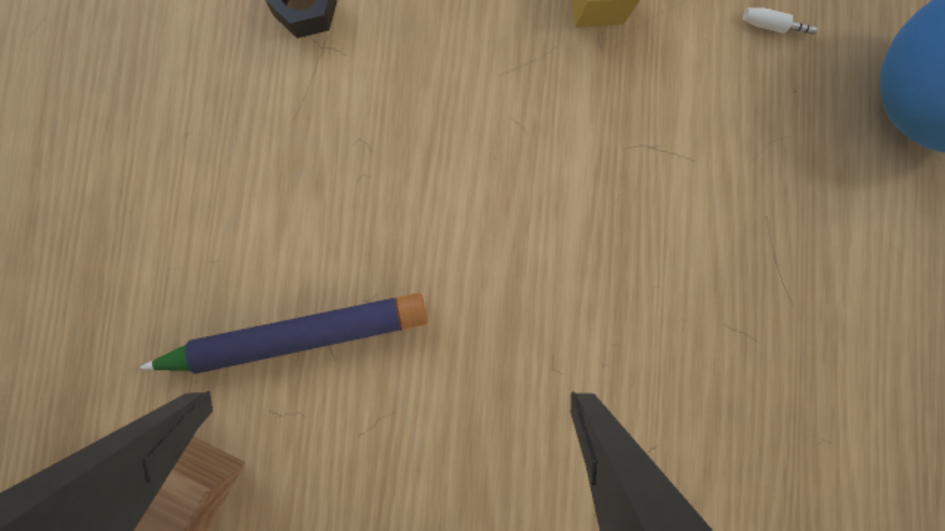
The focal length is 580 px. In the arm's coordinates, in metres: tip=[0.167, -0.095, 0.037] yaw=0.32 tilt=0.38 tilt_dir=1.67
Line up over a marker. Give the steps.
Marker: pixel (294, 335)
Where the gripper would land: (408, 363)
Gap right in the picture ≈ -0.045 m
Gap up in the picture ≈ 0.013 m
Picture right, in the arm's axes = (cos(yaw), sin(yaw)) = (cos(0.32), sin(0.32)) = (0.949, 0.315)
Picture up, in the arm's axes = (-sin(yaw), cos(yaw)) = (-0.315, 0.949)
Move = gap right × picture right + gap up × picture up = -0.045 × (0.949, 0.315) + 0.013 × (-0.315, 0.949) = (-0.047, -0.002) m
Goal = tip + move = (0.167, -0.095) + (-0.047, -0.002) = (0.120, -0.097) m
Length of the move = √((-0.047)² + (-0.002)²) = 0.047 m
Lined up already (within 0.02 m)? 0.047 ≥ 0.02, so no
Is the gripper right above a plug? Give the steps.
Plug: pixel (775, 21)
Where the gripper would land: (408, 363)
Gap right in the picture ≈ 0.169 m
Gap up in the picture ≈ 0.158 m
Picture right, in the arm's axes = (cos(yaw), sin(yaw)) = (cos(0.32), sin(0.32)) = (0.949, 0.315)
Picture up, in the arm's axes = (-sin(yaw), cos(yaw)) = (-0.315, 0.949)
Move = gap right × picture right + gap up × picture up = 0.169 × (0.949, 0.315) + 0.158 × (-0.315, 0.949) = (0.111, 0.203) m
Goal = tip + move = (0.167, -0.095) + (0.111, 0.203) = (0.278, 0.108) m
Length of the move = √(0.111² + 0.203²) = 0.231 m
Lined up (within 0.02 m)? 0.231 ≥ 0.02, so no
